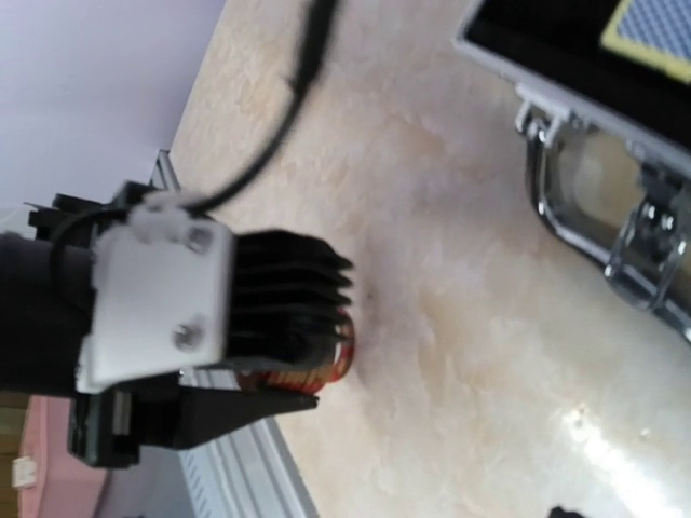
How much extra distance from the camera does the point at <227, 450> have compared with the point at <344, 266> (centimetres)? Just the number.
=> 22.1
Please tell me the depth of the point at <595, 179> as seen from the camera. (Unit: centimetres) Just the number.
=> 17.2
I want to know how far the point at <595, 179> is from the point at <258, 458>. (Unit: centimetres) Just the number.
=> 25.6
